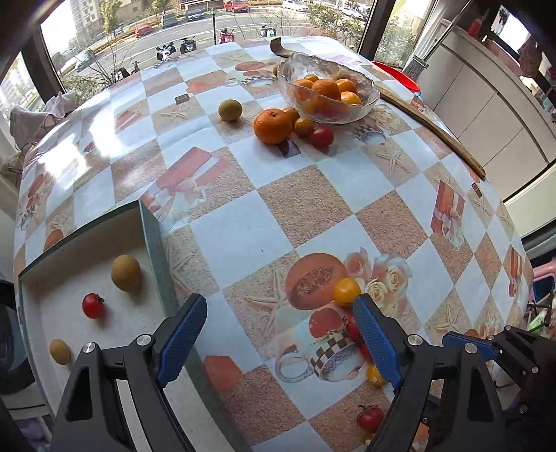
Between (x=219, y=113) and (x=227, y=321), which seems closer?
(x=227, y=321)

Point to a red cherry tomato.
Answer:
(93,305)

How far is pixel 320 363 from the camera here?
0.142 m

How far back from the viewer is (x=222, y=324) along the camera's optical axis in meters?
0.146

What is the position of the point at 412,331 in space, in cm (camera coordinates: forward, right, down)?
(15.4, 11.9, 8.5)

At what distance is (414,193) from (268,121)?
0.176m

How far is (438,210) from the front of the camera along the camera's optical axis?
0.202 m

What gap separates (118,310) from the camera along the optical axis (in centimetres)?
13.4

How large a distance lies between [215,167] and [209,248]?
8.0 cm

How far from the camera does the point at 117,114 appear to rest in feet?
0.711

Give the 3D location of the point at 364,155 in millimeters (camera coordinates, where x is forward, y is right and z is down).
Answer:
(215, 94, -92)

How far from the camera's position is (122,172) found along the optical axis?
0.183 metres

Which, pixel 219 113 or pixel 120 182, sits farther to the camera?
pixel 219 113

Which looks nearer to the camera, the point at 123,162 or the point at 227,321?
the point at 227,321

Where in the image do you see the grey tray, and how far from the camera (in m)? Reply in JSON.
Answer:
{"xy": [152, 243], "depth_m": 0.135}

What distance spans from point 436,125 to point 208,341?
1.415 ft

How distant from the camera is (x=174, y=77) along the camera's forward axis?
0.250m

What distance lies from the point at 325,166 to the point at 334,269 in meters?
0.104

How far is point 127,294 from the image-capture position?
14.0 centimetres
